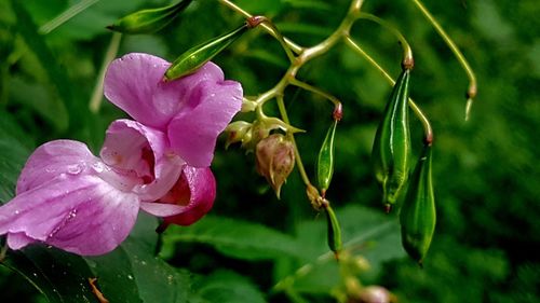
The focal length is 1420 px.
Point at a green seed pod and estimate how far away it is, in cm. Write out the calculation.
Position in the image: (393, 142)
Edges: (387, 209), (403, 70)
Size in the image = sqrt((403 - 387)**2 + (209 - 70)**2) = 140 px
Real size ~ 2.5 cm
Distance from the camera = focal length * real size / size in the image = 1420 * 2.5 / 140 = 25.4 cm
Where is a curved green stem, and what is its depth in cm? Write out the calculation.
Position in the image: (392, 82)
Edges: (349, 37), (432, 141)
Size in the image = sqrt((432 - 349)**2 + (141 - 37)**2) = 133 px
Real size ~ 2.4 cm
Distance from the camera = focal length * real size / size in the image = 1420 * 2.4 / 133 = 25.6 cm
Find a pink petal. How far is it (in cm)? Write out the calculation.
Position in the image: (151, 90)
Edges: (104, 86), (220, 81)
Size in the image = sqrt((220 - 104)**2 + (86 - 81)**2) = 116 px
Real size ~ 2.0 cm
Distance from the camera = focal length * real size / size in the image = 1420 * 2.0 / 116 = 24.5 cm
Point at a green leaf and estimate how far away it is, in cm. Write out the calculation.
Position in the image: (233, 239)
Edges: (164, 233), (300, 248)
Size in the image = sqrt((300 - 164)**2 + (248 - 233)**2) = 137 px
Real size ~ 3.3 cm
Distance from the camera = focal length * real size / size in the image = 1420 * 3.3 / 137 = 34.2 cm
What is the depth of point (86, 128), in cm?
35.3
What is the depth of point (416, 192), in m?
0.258
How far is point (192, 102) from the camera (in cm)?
24.7
